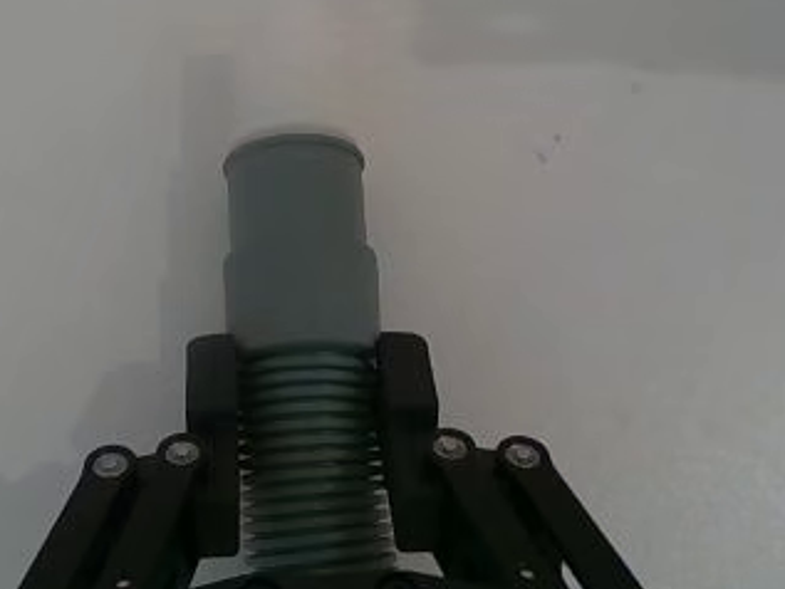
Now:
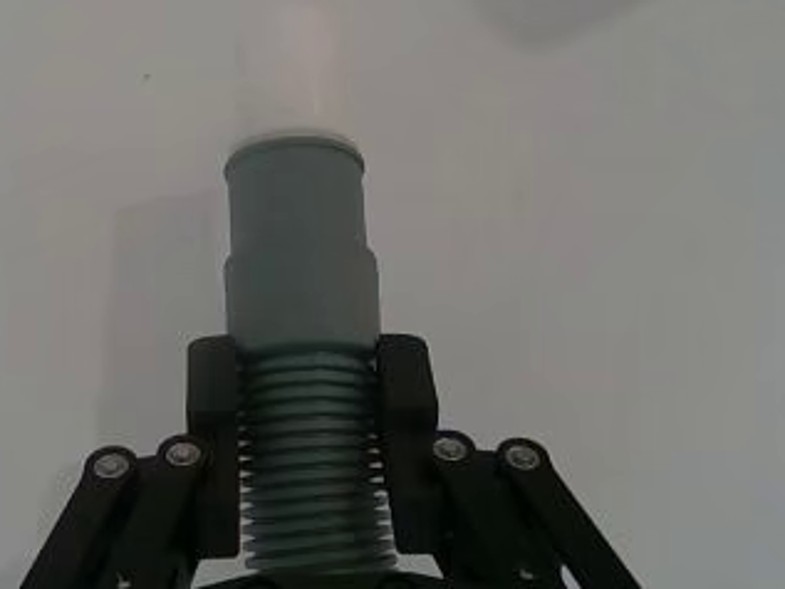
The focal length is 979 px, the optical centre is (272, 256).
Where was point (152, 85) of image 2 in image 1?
out of view
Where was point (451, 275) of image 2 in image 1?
[468, 215]
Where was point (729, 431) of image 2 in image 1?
[749, 446]
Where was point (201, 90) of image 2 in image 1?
out of view
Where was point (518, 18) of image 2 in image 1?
out of view
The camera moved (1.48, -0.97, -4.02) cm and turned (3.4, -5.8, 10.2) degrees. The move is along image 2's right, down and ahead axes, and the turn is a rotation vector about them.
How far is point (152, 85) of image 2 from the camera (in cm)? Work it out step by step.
Match in image 1: out of view, so can't triangulate
Depth by eye: about 25.2 cm
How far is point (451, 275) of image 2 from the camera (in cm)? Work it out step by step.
Match in image 1: (468, 215)
Lens distortion: small
With the camera's turn undone = (468, 215) rotated by (-3.4, 5.8, -10.2) degrees = (567, 229)
Disparity in x = 567 - 451 = 116 px
Pixels from centre = 567 - 272 = 295 px
Depth = (focal length * move right - pixels from centre * move ahead) / disparity = (979 * 1.48 - 295 * (-4.02)) / 116 = (1448.92 - (-1185.9)) / 116 = 2634.82 / 116 = 22.7 cm
